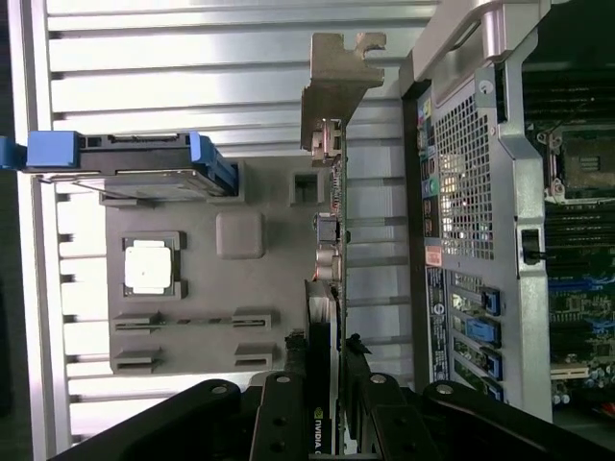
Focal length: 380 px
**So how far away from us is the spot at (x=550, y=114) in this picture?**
around 0.361 m

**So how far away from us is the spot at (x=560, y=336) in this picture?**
around 0.362 m

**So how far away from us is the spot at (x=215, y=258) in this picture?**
around 0.368 m

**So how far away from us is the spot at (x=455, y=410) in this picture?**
around 0.093 m

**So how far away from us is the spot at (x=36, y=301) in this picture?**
around 0.369 m

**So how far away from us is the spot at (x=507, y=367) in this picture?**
around 0.225 m

